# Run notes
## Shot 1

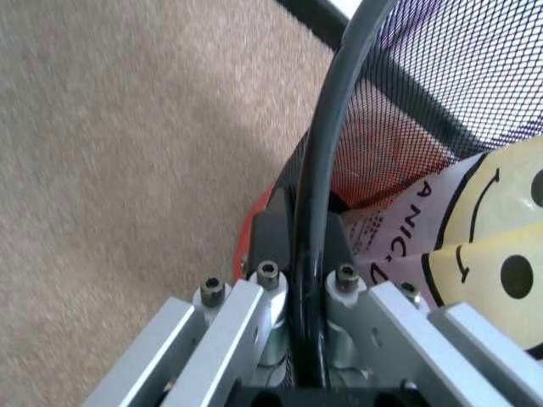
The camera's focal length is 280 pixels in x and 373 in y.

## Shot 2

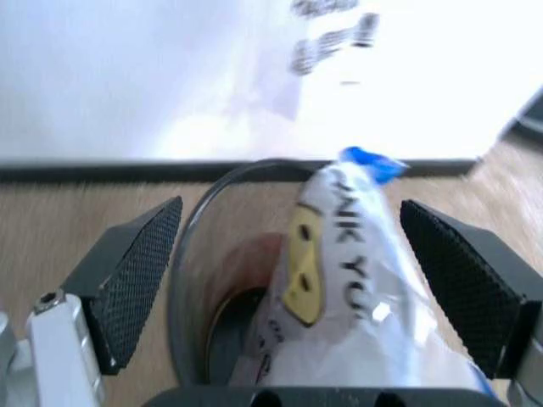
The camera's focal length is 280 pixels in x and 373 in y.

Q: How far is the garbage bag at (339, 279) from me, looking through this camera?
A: 10.5 inches
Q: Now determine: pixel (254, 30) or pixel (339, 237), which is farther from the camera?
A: pixel (254, 30)
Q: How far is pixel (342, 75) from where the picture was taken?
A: 18.9 inches
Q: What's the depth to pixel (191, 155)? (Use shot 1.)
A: 13.4 inches
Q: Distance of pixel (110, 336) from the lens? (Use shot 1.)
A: 11.5 inches
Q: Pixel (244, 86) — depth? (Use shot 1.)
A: 14.8 inches
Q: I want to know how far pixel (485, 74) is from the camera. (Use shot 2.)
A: 21.2 inches
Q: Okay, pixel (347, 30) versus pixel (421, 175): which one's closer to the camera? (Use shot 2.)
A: pixel (347, 30)
